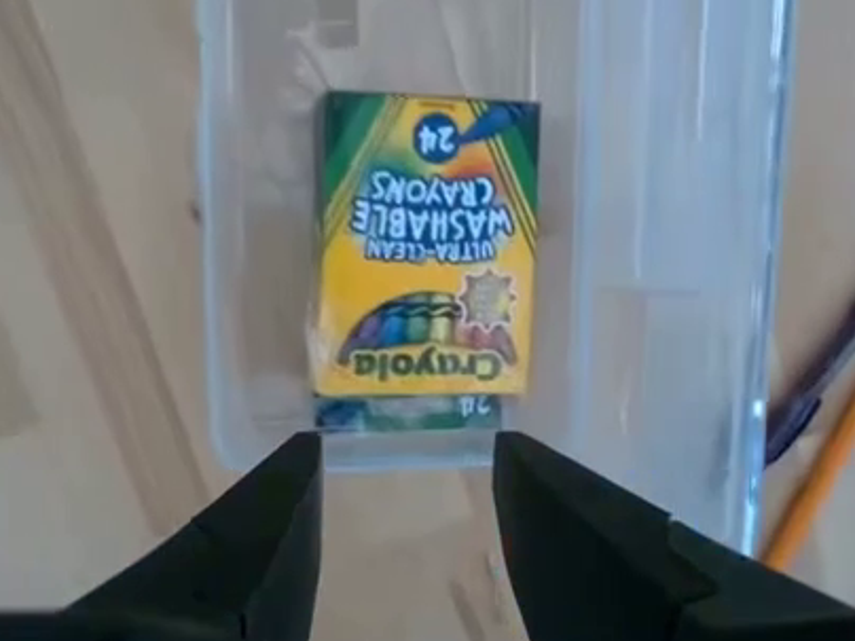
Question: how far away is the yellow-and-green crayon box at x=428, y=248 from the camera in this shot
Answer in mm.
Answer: 226mm

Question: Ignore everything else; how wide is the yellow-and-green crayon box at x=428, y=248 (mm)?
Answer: 73mm

